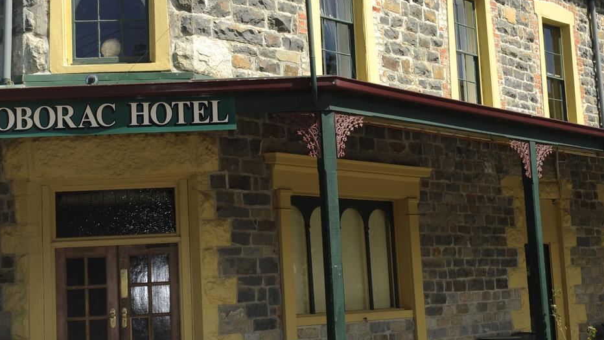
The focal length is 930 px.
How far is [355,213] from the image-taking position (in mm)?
11518

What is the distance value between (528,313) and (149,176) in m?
6.49

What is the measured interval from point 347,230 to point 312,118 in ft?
11.1

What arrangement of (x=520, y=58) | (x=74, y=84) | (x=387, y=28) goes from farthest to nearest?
1. (x=520, y=58)
2. (x=387, y=28)
3. (x=74, y=84)

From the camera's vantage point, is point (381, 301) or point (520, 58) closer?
point (381, 301)

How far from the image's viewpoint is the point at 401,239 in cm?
1177

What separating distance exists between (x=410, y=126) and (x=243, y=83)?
2.20 meters

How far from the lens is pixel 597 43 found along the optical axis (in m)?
15.3

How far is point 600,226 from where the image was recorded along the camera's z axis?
15261 mm

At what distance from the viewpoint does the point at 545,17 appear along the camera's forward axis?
1438 centimetres

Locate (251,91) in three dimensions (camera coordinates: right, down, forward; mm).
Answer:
(-439, -682, 8126)

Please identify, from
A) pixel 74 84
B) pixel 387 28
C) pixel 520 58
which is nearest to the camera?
pixel 74 84

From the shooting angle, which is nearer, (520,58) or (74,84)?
(74,84)

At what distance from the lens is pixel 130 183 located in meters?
9.55

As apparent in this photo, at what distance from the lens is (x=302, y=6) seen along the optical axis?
10.4m

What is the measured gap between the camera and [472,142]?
1290 cm

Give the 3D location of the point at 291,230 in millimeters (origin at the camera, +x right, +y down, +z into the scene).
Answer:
(-111, 660, 10272)

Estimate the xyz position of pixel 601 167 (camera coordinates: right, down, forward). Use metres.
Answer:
(4.92, -0.04, 15.48)

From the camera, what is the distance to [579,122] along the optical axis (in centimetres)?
1471

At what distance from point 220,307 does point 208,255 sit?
54 cm

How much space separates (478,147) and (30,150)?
639 centimetres

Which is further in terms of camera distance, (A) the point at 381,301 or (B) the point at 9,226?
(A) the point at 381,301

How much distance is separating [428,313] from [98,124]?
5.48 m
